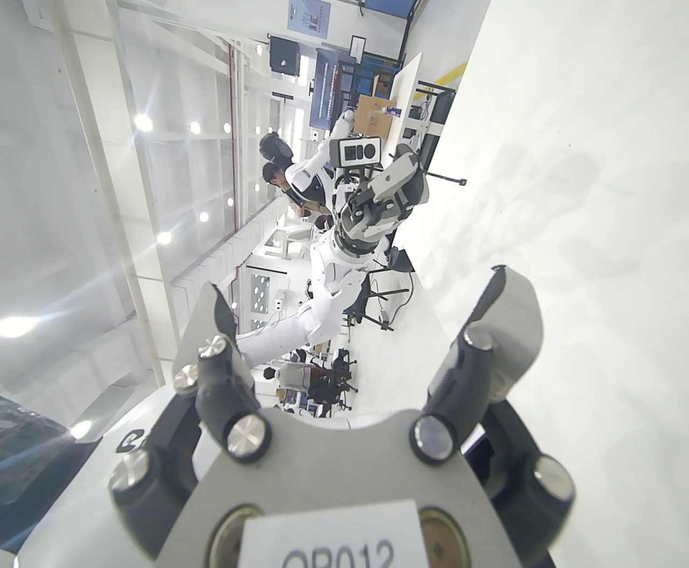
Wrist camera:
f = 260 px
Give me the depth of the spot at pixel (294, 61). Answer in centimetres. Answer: It's about 460 centimetres away.
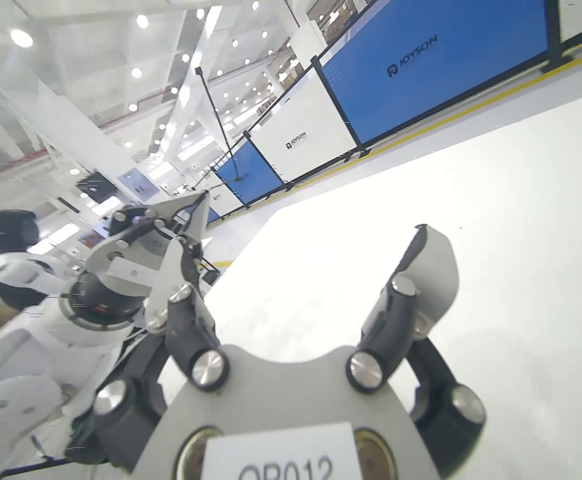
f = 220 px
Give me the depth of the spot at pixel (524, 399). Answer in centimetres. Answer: It's about 13 centimetres away.
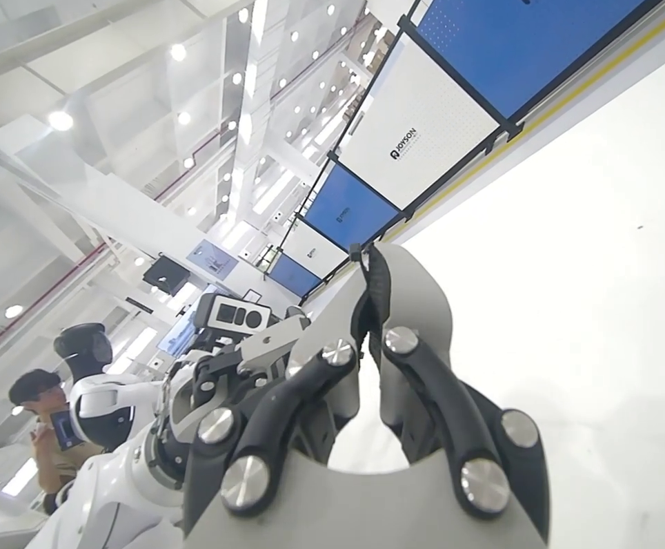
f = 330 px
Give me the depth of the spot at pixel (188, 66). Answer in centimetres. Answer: It's about 601 centimetres away.
